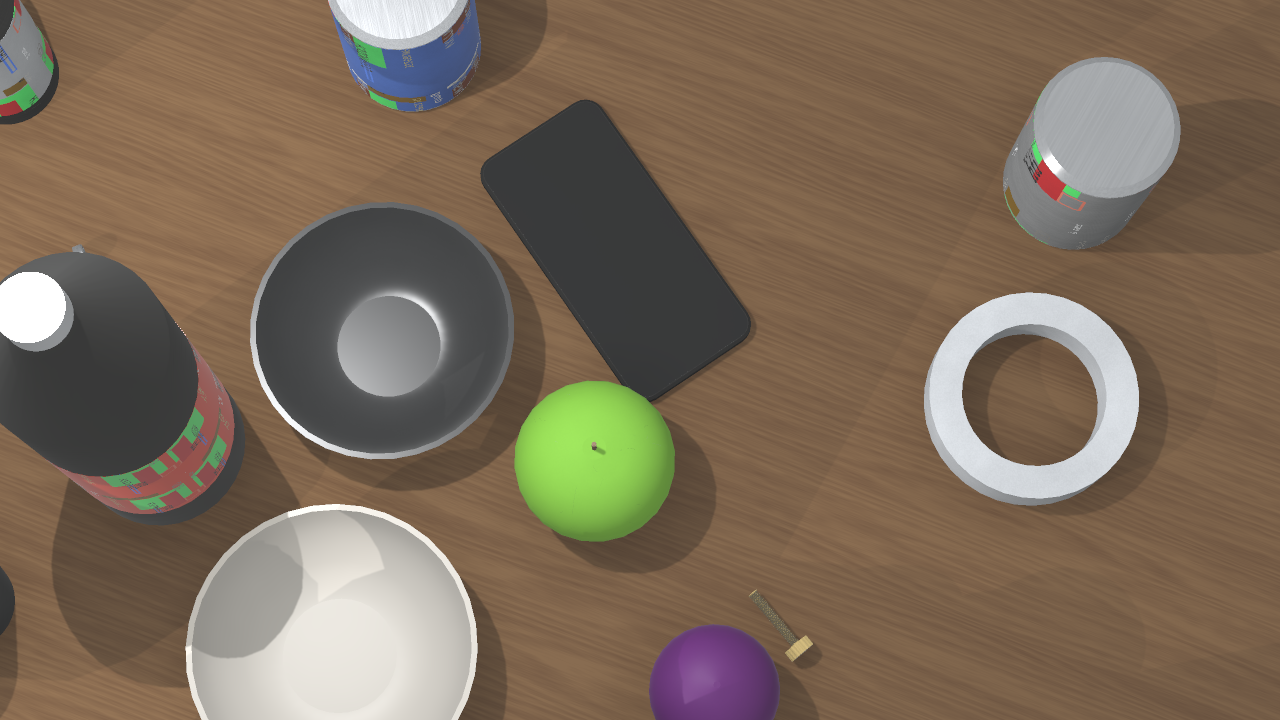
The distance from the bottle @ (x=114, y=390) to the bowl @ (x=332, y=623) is 0.27 metres.
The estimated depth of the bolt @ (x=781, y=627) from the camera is 1.30 metres.
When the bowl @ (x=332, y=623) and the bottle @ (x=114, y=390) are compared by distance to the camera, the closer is the bottle.
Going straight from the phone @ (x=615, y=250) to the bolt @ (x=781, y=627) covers 0.22 metres.
